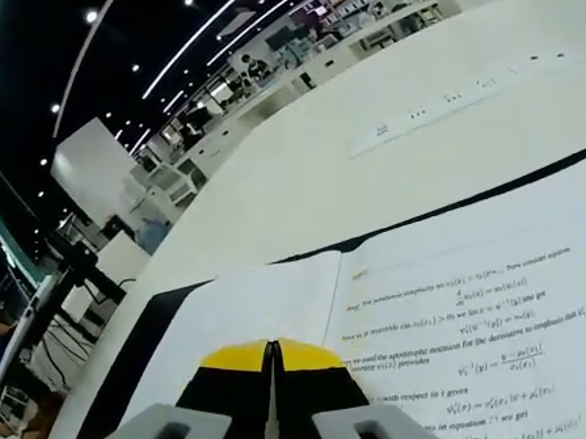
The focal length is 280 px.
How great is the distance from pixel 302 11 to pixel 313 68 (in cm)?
304.5

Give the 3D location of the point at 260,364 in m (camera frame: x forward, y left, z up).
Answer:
(0.086, 0.010, -0.050)

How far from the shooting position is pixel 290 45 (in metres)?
4.66

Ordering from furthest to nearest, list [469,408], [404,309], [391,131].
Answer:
[391,131] > [404,309] > [469,408]

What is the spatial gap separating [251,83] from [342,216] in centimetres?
531.2

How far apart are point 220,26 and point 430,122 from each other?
620.2 cm

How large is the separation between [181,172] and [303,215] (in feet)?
9.65

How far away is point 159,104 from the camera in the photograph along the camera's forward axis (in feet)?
15.95

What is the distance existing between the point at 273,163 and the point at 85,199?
14.747 ft

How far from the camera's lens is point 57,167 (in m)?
3.31

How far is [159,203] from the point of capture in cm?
317.8

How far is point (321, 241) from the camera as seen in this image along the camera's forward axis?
0.711ft

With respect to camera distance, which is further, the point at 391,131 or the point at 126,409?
the point at 391,131

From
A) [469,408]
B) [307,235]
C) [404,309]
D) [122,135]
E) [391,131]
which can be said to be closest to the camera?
[469,408]

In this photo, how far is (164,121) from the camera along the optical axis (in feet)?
16.47

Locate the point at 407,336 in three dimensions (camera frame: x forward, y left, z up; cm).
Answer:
(10.6, -5.0, -5.0)

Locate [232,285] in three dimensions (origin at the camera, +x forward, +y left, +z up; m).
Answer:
(0.243, 0.054, -0.060)

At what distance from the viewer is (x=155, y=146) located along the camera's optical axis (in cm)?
488.3

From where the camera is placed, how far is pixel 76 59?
2.16 meters

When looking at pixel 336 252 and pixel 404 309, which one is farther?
pixel 336 252

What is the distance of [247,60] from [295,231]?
18.640 feet

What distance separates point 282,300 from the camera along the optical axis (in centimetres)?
18.1

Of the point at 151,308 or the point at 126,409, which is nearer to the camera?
the point at 126,409
